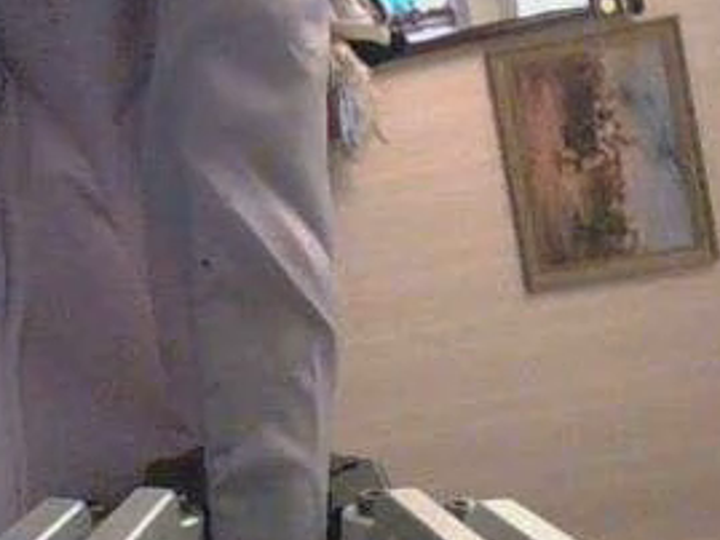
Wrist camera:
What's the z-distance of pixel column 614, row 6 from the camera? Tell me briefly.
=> About 3.5 metres.
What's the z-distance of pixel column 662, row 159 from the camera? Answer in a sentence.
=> It's roughly 3.6 metres from the lens.
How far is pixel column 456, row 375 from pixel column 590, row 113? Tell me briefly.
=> 1.0 metres or so.
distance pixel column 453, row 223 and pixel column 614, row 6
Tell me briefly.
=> Close to 0.9 metres.
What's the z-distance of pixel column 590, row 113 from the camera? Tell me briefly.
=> 3.6 metres or so.
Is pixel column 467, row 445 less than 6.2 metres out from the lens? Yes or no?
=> Yes.
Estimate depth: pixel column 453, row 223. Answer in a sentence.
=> It's roughly 3.7 metres from the lens.
